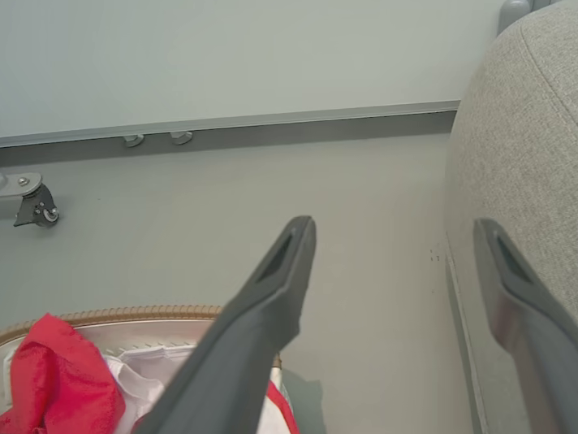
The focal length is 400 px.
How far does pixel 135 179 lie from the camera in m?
0.755

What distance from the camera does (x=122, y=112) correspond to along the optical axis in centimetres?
70.1

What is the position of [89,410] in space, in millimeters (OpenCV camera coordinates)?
(-150, 148, 348)

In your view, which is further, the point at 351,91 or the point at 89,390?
the point at 351,91

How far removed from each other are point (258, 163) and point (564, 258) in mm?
588

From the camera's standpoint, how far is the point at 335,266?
0.538 meters

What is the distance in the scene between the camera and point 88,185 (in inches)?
30.34

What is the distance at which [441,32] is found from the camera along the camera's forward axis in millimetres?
517

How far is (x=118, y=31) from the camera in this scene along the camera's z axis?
0.593m

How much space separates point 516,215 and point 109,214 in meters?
0.651

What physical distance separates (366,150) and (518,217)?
48.6 centimetres

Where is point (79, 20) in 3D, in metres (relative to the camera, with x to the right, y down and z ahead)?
(-0.279, -0.266, 0.590)

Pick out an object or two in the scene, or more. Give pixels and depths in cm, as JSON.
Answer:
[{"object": "basket", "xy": [103, 318], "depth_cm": 39.2}, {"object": "clothing", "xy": [55, 377], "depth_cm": 36.8}, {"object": "floor", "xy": [226, 214], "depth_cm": 64.9}]

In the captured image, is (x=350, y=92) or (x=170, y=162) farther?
(x=170, y=162)

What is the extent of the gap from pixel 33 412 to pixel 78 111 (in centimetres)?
50.6

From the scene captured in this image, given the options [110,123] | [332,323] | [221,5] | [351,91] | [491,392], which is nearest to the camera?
[491,392]

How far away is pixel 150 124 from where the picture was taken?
28.17 inches

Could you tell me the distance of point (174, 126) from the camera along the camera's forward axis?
2.334 feet
